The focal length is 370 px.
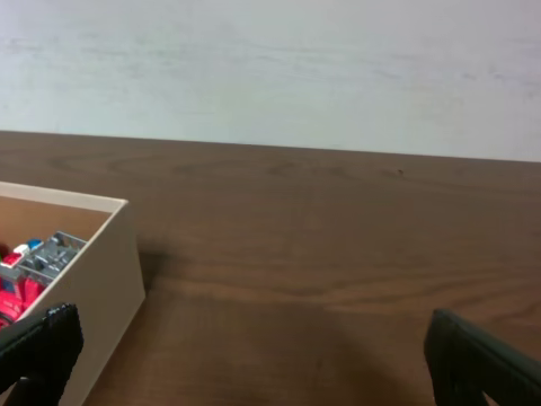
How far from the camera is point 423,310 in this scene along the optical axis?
1.085 feet

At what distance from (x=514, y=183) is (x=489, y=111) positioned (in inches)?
4.50

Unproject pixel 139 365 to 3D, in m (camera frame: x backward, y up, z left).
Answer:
(-0.263, -0.120, 0.097)

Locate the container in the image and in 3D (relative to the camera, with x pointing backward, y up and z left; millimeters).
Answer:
(112, 265), at (-250, -44, 111)

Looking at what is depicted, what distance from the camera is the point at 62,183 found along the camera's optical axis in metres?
0.467

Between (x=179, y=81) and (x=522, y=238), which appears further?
(x=179, y=81)

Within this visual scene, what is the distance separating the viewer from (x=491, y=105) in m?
0.564

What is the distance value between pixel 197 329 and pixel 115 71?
1.440 feet

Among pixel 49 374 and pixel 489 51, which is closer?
pixel 49 374

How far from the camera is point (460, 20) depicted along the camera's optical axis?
50.0cm

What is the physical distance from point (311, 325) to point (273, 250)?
0.098 meters

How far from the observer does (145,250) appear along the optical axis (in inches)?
14.62

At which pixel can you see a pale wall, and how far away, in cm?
[251,69], 53.6 cm

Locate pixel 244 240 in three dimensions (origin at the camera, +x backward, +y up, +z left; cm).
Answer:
(-39.7, -4.1, 2.9)

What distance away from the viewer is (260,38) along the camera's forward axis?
513 millimetres

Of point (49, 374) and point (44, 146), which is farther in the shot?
point (44, 146)

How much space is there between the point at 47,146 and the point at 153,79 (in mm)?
201

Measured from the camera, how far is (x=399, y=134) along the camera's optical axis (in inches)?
23.25

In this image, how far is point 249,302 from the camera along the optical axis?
32.3cm
